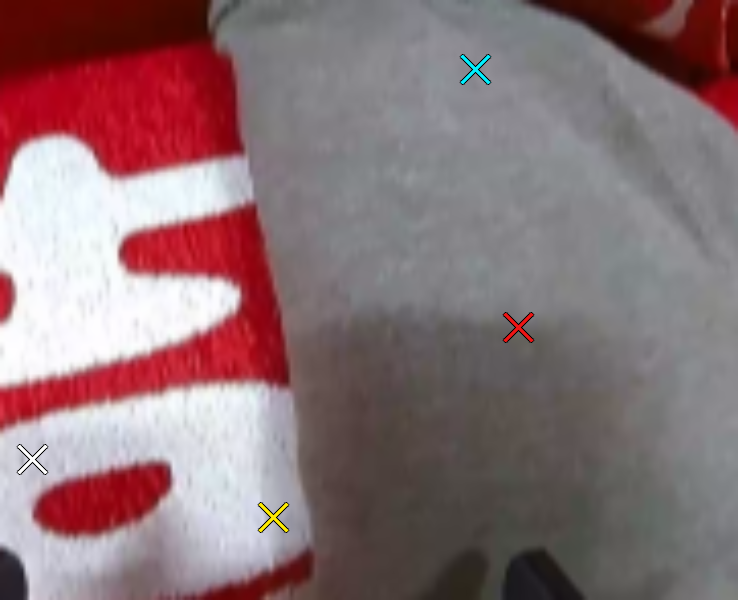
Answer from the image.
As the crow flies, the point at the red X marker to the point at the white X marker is 15.2 cm.
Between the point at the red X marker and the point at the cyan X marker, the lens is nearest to the point at the red X marker.
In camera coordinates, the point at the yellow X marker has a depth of 16.4 cm.
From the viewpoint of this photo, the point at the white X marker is 15.4 cm away.
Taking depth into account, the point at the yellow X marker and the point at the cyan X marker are 15.6 cm apart.
